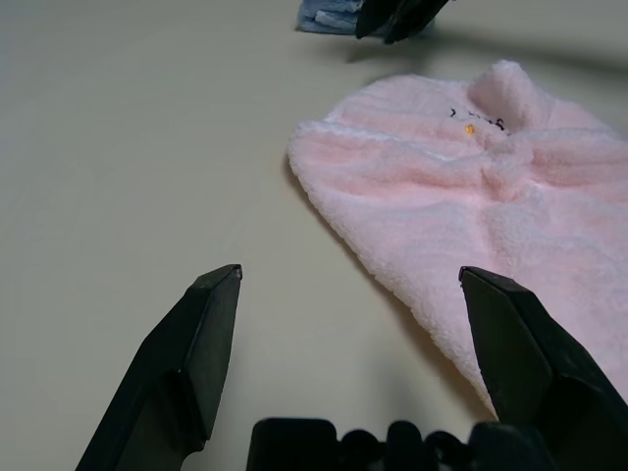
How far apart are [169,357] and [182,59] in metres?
0.443

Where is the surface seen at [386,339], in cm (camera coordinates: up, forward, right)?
(-4.9, 19.0, 3.5)

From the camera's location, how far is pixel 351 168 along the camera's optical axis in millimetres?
266

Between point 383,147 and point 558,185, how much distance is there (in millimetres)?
117

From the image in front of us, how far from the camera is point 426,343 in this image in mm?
188

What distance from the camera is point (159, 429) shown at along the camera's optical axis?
0.072m

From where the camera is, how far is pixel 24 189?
0.277m

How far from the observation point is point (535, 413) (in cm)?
7.8

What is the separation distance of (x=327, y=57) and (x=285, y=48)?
57 millimetres

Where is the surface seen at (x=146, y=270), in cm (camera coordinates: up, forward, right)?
(-1.8, 22.2, -9.6)

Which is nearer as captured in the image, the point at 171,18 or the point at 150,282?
the point at 150,282

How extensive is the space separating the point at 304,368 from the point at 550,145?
199 mm

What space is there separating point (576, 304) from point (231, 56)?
0.413 metres

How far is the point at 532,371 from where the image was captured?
0.265 ft

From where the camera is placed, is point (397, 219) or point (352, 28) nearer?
point (397, 219)

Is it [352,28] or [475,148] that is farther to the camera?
[352,28]

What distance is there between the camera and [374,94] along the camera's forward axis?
34.7 cm

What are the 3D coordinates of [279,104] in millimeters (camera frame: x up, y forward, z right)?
(124, 356, -32)

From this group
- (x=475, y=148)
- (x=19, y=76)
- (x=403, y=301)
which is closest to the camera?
(x=403, y=301)

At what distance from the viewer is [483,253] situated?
22.4 centimetres

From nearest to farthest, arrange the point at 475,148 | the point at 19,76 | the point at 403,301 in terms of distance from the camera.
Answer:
1. the point at 403,301
2. the point at 475,148
3. the point at 19,76

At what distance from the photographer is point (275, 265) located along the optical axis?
21.9 centimetres

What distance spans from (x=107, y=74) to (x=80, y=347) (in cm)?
34.2
